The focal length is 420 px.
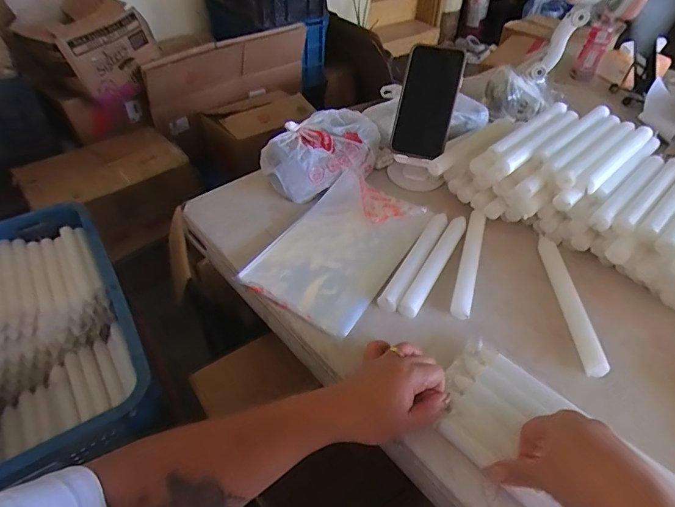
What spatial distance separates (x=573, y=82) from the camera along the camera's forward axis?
107.8 centimetres

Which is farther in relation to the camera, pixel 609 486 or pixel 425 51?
pixel 425 51

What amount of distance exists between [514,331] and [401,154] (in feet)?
1.024

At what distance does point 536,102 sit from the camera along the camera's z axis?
85.7cm

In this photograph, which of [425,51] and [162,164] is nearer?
[425,51]

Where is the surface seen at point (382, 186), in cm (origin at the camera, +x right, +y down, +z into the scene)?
(7.6, -11.2, 70.3)

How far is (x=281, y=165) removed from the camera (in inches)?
24.03

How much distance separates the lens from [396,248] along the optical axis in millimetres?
558

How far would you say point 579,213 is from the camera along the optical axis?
536 millimetres

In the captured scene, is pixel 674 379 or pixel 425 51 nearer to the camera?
pixel 674 379

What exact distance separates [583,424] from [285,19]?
2158 mm

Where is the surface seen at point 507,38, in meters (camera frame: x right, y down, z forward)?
(0.741, -0.938, 1.830)

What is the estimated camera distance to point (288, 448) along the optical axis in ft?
1.181

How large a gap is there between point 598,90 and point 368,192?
2.571ft

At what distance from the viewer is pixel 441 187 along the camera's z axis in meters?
0.687

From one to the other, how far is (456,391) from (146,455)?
11.21 inches

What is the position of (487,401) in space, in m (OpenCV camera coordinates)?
(0.144, 0.142, 0.402)

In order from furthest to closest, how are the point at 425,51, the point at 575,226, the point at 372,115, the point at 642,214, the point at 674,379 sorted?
the point at 372,115 > the point at 425,51 > the point at 575,226 > the point at 642,214 > the point at 674,379

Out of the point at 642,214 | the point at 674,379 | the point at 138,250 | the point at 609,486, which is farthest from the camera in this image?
the point at 138,250

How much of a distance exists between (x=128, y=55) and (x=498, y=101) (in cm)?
127.1

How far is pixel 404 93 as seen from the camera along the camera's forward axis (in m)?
0.639

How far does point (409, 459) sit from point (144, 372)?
380 millimetres

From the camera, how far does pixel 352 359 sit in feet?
1.449
